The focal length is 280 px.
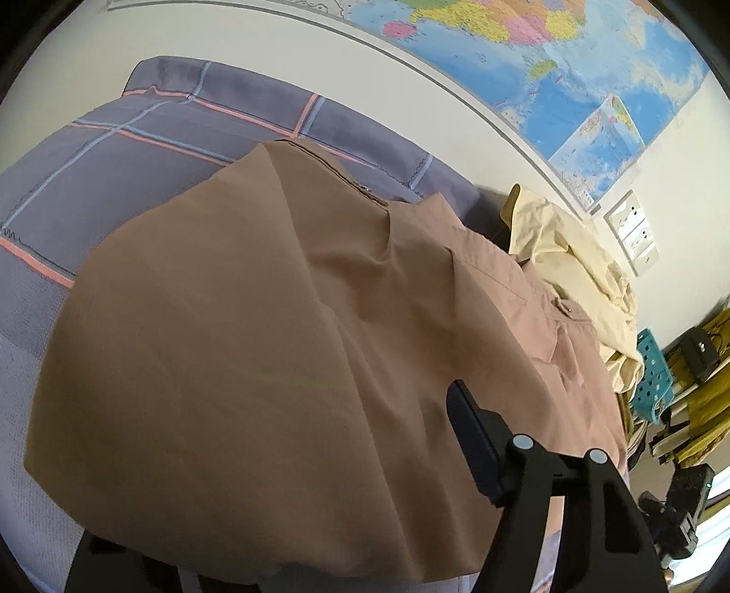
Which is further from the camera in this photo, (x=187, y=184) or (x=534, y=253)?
(x=534, y=253)

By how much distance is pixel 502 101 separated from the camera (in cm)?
28.0

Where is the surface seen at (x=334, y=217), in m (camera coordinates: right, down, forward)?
(-0.016, -0.043, 0.149)

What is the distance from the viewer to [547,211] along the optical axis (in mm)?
321

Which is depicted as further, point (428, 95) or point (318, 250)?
point (428, 95)

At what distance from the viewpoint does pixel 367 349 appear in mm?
125

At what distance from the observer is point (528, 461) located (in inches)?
2.52

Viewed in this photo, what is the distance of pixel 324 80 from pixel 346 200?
251 millimetres

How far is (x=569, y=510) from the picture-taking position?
6.1cm

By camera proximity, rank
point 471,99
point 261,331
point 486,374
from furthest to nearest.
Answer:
point 471,99
point 486,374
point 261,331

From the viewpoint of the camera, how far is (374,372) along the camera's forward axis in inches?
4.66

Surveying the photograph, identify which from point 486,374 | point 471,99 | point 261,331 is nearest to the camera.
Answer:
point 261,331

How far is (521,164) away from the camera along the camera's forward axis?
340mm

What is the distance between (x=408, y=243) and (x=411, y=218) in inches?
1.62

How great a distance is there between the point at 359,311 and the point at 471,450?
3.14 inches

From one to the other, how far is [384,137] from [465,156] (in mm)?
115

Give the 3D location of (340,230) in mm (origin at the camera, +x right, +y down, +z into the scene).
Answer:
(-13, -35, 148)

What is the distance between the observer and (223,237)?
0.098 m

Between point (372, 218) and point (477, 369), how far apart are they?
0.098 metres

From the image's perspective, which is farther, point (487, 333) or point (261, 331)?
point (487, 333)

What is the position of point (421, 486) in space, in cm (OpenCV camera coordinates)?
(2.4, 7.8, 9.8)

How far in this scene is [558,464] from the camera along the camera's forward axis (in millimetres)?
65

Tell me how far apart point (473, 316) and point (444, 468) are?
74mm
